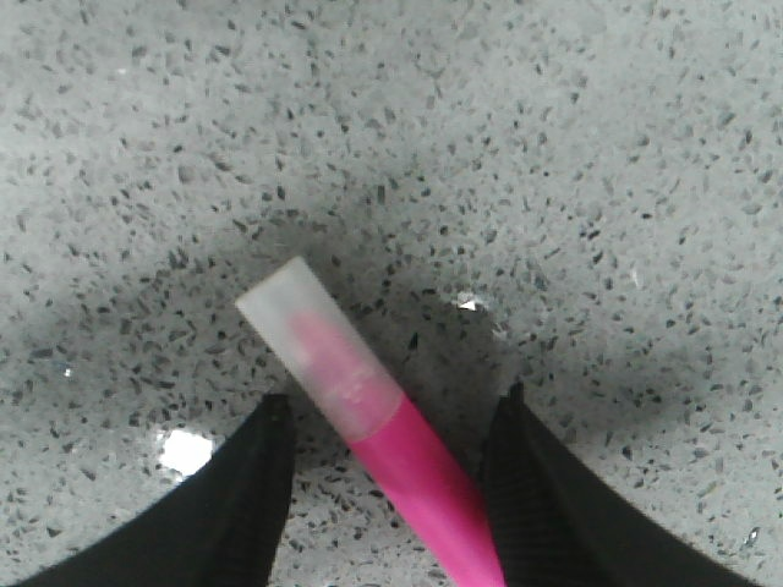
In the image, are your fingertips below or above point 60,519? above
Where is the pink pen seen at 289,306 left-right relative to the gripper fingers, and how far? left 1.9 cm
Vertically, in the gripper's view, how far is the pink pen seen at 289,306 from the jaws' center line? up 2.5 cm
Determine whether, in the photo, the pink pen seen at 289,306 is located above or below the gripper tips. above
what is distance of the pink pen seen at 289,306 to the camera 11.4 cm
